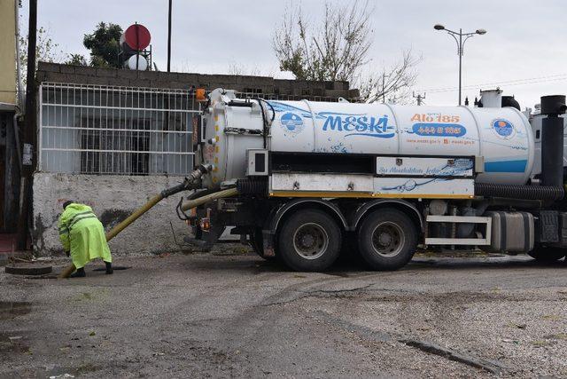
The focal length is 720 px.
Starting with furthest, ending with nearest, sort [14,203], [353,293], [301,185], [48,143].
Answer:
[14,203] → [48,143] → [301,185] → [353,293]

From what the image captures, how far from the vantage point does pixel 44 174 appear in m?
13.9

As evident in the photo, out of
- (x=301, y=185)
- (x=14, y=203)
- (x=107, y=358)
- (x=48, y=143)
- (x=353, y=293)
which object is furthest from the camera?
(x=14, y=203)

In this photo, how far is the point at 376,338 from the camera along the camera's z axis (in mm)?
6805

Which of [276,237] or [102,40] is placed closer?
[276,237]

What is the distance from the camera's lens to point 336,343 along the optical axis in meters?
6.59

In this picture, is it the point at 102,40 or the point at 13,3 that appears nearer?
the point at 13,3

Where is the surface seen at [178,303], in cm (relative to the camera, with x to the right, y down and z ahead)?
(-126, 137, 872)

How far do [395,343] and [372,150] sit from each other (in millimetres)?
5583

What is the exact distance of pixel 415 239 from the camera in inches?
476

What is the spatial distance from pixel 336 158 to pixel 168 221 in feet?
14.6

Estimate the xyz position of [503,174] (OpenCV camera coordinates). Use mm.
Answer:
(3853, -264, 12672)

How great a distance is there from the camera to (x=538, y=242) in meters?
13.0

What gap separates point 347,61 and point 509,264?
1417 cm

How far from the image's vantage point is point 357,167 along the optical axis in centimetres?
1194

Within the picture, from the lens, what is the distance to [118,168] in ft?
47.9

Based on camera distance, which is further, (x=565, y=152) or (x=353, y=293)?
(x=565, y=152)

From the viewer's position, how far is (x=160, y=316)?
7863 millimetres

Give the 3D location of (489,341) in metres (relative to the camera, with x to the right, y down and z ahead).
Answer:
(1.91, 1.41, 6.72)

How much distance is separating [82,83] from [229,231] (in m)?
4.16

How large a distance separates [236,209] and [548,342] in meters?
5.96

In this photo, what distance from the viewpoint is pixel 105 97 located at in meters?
14.6

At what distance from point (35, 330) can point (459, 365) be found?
4.05m
